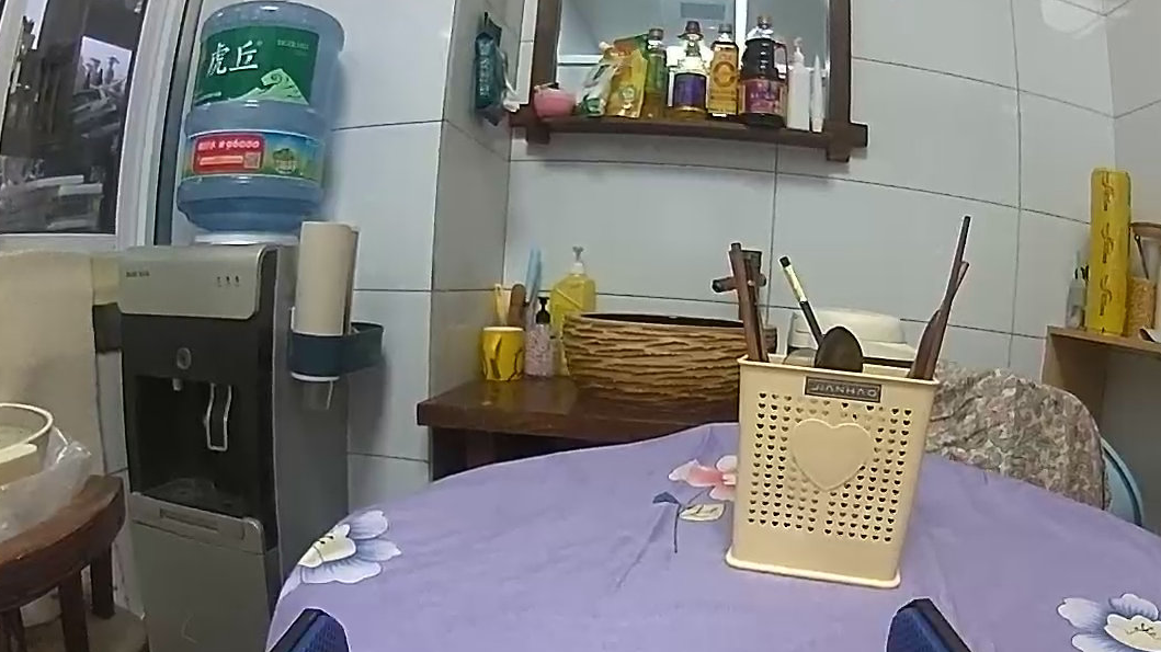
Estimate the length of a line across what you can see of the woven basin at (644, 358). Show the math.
Actual span ≈ 13.6 cm
Opposite edges: (650, 401), (656, 314)
Apparent span = √((656 - 650)² + (401 - 314)²) = 87 px
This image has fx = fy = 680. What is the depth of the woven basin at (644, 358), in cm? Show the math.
Depth = focal length · actual span / apparent span = 680 · 13.6 / 87 = 106.3 cm
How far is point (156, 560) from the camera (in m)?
0.93
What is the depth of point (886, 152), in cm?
132.7
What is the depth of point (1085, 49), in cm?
119.1
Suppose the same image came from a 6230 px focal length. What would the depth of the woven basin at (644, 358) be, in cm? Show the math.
Depth = focal length · actual span / apparent span = 6230 · 13.6 / 87 = 973.9 cm
